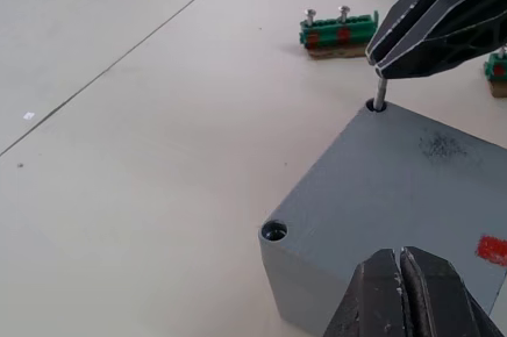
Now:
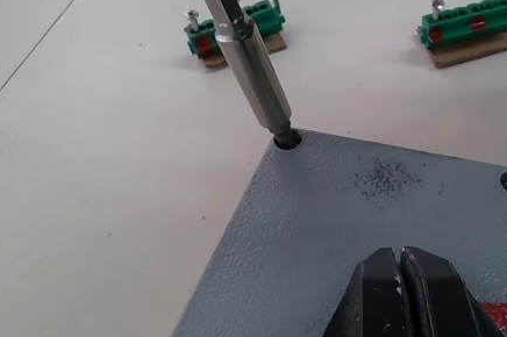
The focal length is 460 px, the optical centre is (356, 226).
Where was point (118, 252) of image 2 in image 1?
[217, 173]
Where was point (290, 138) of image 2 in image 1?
[380, 103]
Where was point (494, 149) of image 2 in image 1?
out of view
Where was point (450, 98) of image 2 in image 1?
[499, 121]
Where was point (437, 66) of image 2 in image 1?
[494, 95]
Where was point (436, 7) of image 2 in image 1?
[503, 49]
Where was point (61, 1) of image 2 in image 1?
out of view
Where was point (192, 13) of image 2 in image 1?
[311, 11]
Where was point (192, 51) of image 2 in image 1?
[301, 41]
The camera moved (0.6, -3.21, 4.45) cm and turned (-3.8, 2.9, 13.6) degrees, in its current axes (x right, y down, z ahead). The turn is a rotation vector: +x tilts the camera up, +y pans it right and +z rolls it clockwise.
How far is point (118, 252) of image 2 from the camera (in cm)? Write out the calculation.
In image 1: (217, 173)
Lens distortion: small
Corrected for the turn = (217, 173) rotated by (3.8, -2.9, -13.6) degrees = (178, 179)
Disparity in y = 179 − 252 = -73 px
Pixels from centre = 179 − 226 = -47 px
Depth = (focal length × move down − pixels from centre × move ahead) / disparity = (460 × (-3.21) − (-47) × 4.45) / (-73) = (-1476.6 − (-209.15)) / (-73) = -1267.45 / (-73) = 17.4 cm
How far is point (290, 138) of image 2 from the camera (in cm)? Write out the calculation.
In image 1: (380, 103)
Lens distortion: small
Corrected for the turn = (380, 103) rotated by (3.8, -2.9, -13.6) degrees = (323, 70)
Disparity in y = 70 − 138 = -68 px
Pixels from centre = 70 − 226 = -156 px
Depth = (focal length × move down − pixels from centre × move ahead) / disparity = (460 × (-3.21) − (-156) × 4.45) / (-68) = (-1476.6 − (-694.2)) / (-68) = -782.4 / (-68) = 11.5 cm
